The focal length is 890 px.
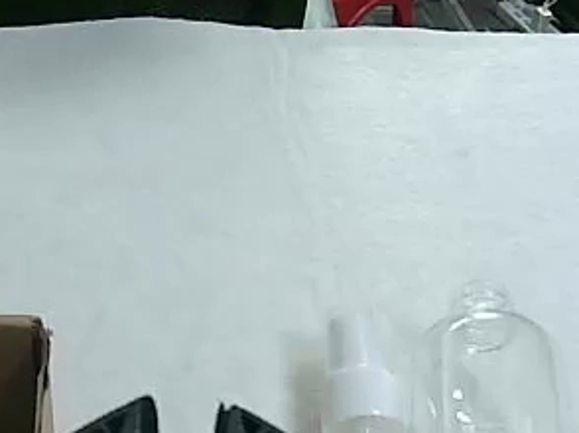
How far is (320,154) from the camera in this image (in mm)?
362

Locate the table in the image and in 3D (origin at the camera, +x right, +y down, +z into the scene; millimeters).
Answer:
(160, 111), at (-54, -44, 375)

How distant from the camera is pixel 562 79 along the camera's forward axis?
42.6 centimetres

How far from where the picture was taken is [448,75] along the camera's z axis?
0.420 m

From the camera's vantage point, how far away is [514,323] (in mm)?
299

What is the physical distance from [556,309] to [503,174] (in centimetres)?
7.6

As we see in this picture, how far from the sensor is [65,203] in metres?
0.322

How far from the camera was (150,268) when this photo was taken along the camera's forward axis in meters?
0.300

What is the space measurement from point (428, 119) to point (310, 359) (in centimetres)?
15.2

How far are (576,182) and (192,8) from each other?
0.316 m

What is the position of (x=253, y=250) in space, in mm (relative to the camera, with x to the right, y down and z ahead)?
(-13, 12, 313)

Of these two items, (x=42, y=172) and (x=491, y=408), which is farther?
(x=42, y=172)

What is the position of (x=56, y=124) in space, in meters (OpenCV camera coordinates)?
(-0.095, -0.037, 0.360)

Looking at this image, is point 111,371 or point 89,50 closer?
point 111,371

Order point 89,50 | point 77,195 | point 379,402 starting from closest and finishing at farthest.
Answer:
point 379,402
point 77,195
point 89,50

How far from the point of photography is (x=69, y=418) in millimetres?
248

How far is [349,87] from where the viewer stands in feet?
1.325

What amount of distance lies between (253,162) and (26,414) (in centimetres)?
16.5
